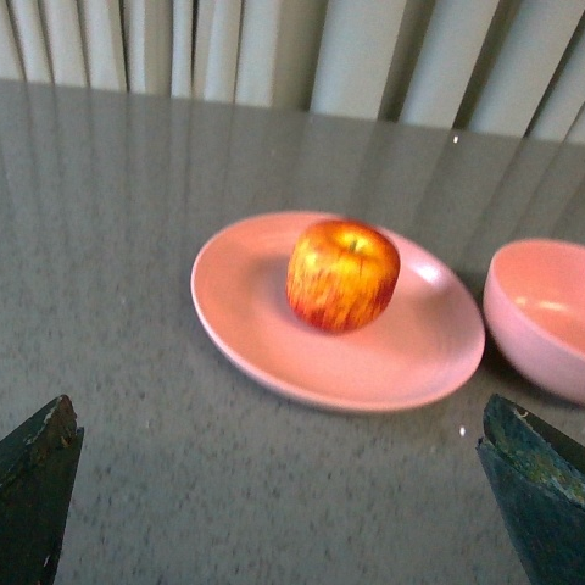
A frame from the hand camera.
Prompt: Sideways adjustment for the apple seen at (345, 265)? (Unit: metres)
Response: Right: 0.06 m

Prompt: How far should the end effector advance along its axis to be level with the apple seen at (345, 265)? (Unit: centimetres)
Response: 18 cm

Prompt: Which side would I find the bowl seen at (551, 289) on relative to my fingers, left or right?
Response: Right

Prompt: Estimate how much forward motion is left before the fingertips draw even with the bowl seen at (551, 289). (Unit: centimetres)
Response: 24 cm

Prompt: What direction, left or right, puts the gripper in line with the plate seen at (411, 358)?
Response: Right

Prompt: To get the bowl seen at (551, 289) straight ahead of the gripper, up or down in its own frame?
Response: Down

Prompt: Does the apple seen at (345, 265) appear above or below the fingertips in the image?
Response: Above

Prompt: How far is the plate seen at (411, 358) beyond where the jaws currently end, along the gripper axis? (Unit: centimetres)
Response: 17 cm

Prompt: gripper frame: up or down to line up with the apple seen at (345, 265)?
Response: Down

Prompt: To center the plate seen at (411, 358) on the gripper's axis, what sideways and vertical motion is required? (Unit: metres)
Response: Right: 0.11 m / down: 0.12 m

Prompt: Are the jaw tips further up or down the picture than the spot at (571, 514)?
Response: Up

